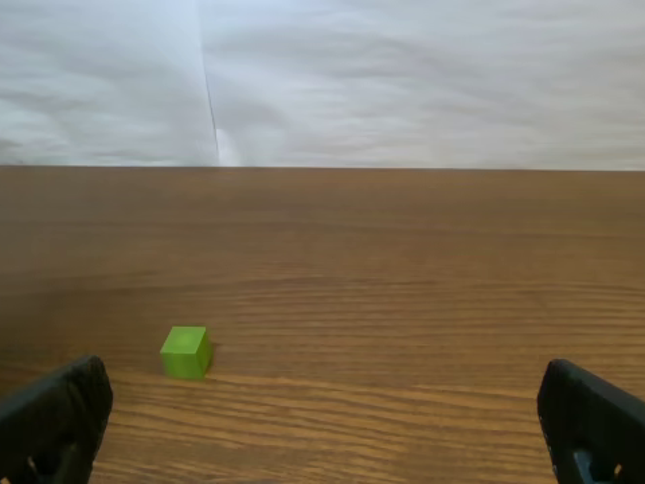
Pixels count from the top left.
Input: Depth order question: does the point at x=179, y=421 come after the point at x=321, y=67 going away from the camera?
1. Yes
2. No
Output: 2
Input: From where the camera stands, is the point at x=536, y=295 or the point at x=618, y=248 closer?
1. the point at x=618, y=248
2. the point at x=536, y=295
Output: 2
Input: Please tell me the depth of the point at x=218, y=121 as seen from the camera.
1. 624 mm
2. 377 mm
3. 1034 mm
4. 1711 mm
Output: 1
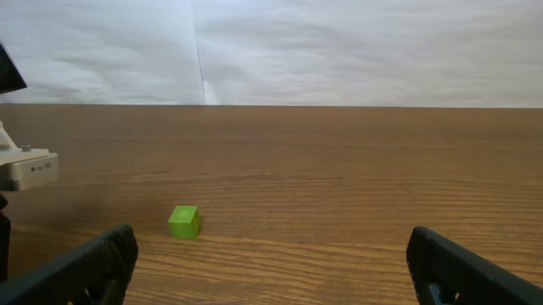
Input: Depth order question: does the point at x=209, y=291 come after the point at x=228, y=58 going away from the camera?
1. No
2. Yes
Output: 1
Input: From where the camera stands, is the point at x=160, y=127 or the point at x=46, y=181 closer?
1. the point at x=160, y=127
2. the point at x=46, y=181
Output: 2
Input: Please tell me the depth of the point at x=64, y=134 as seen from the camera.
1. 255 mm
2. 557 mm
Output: 2
